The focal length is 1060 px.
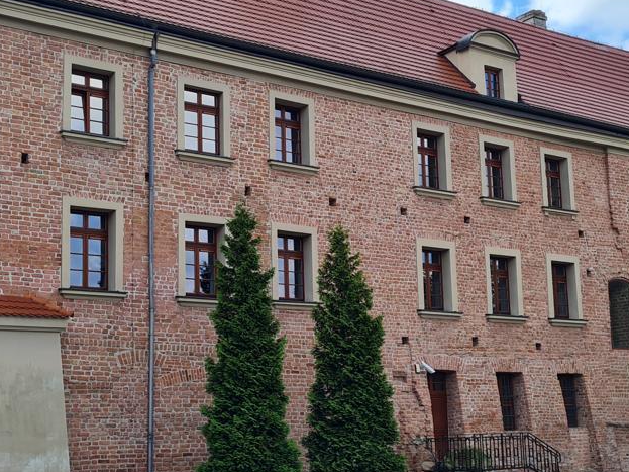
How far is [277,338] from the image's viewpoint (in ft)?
68.1

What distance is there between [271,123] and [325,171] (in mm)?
1605

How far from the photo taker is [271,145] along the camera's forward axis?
21.7m

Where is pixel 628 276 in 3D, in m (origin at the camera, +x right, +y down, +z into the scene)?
(8.02, 1.03, 26.99)

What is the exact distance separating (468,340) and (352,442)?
6.03m

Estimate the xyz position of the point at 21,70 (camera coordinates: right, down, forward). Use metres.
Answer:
(-5.22, -2.95, 18.88)

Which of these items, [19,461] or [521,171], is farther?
[521,171]

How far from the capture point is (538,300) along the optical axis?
25.2 meters

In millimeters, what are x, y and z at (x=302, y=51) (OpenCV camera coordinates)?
(-260, -3961, 22781)

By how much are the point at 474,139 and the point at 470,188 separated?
1.22 metres

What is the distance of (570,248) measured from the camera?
85.8 ft

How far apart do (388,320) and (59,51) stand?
28.6 ft

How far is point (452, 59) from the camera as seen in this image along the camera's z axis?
26.4 meters

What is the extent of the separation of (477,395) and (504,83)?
7859 mm

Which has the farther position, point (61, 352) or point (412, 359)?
point (412, 359)

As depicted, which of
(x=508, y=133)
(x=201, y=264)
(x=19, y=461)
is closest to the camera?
(x=19, y=461)

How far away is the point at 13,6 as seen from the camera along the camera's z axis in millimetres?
18802

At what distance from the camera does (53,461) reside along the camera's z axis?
1652cm

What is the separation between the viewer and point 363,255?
22472 mm

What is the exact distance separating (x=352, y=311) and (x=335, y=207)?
375 centimetres

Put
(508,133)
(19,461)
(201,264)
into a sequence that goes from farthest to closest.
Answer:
(508,133) → (201,264) → (19,461)

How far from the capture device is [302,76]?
22310 mm
